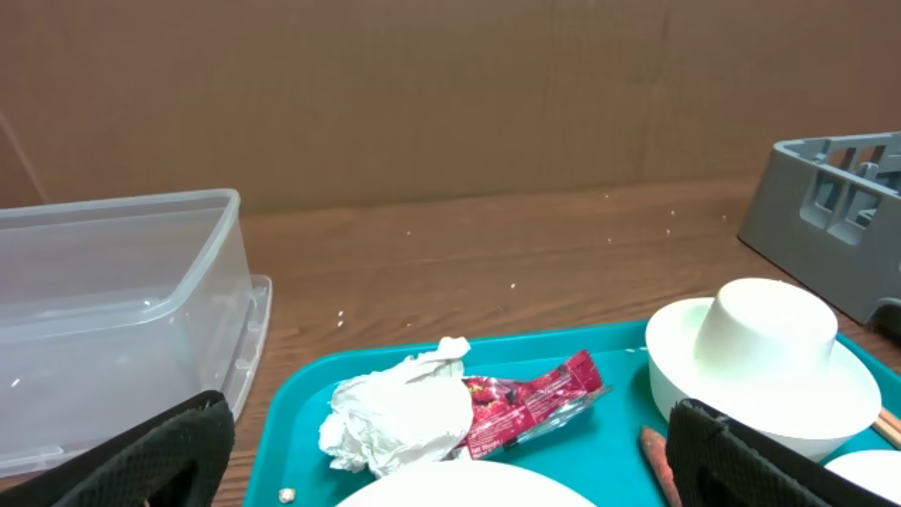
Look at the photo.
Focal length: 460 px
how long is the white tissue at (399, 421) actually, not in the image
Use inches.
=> 3.5 inches.
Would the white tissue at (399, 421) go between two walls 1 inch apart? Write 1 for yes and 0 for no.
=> 0
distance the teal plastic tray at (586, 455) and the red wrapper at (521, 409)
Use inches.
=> 1.8 inches.
